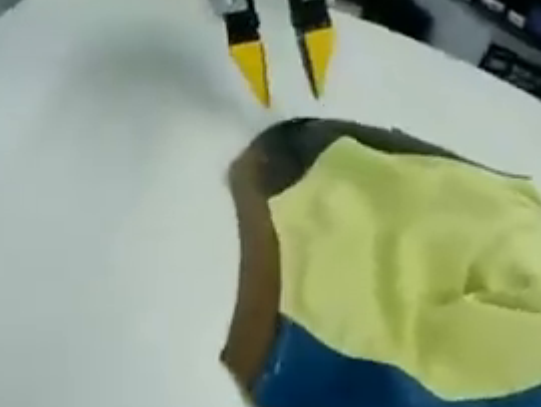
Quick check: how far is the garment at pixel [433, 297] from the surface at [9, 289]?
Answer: Approx. 8.6 inches
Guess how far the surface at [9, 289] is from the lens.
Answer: Approx. 6.5 inches
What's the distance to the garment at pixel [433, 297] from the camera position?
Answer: Approx. 8.6 inches
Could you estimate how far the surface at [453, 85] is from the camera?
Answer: Approx. 22.5 inches
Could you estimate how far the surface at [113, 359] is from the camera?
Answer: Approx. 6.2 inches
